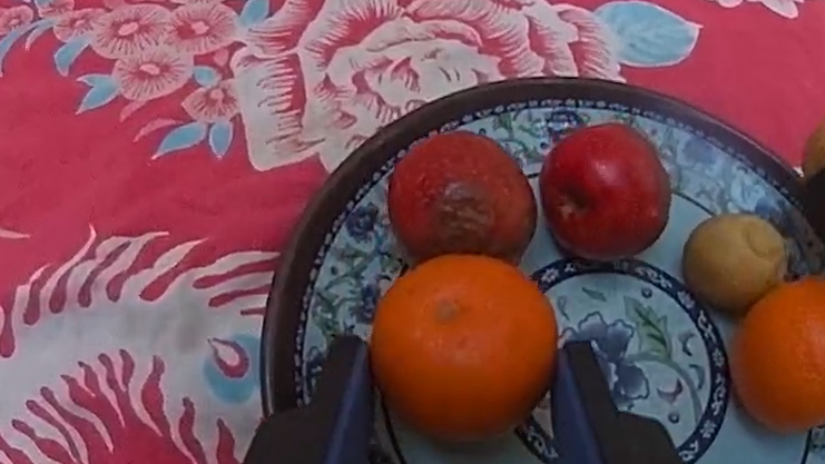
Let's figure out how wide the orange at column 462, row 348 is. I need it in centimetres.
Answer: approx. 3.2 centimetres
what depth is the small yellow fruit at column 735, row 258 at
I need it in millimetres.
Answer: approx. 144 millimetres
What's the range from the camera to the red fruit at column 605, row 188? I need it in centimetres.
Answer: approx. 14.2 centimetres
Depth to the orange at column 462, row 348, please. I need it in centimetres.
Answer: approx. 11.0 centimetres
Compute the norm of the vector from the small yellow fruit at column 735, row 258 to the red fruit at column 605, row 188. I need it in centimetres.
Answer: approx. 3.6 centimetres
